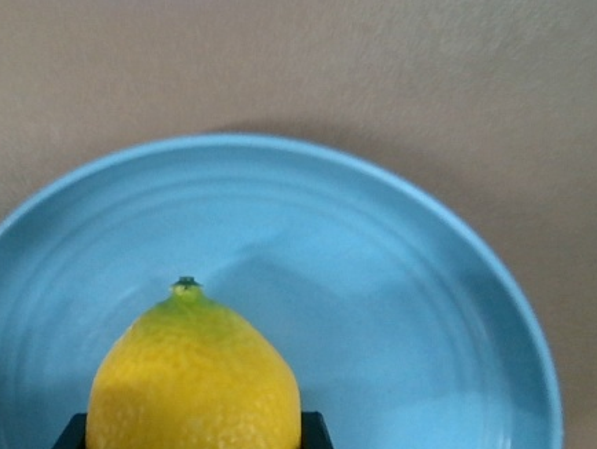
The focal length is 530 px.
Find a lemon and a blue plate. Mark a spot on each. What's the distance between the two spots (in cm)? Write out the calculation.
Lemon: at (194, 422), depth ≈ 12.2 cm
Blue plate: at (402, 325), depth ≈ 16.4 cm
Difference in the image plane ≈ 6.3 cm
Depth difference = 16.4 - 12.2 = 4.2 cm
Straight-line distance = sqrt(difference in the image plane^2 + depth difference^2) = sqrt(6.3^2 + 4.2^2) = 7.6 cm
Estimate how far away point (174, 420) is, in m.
0.122
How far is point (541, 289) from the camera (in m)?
0.169
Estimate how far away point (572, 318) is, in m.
0.170
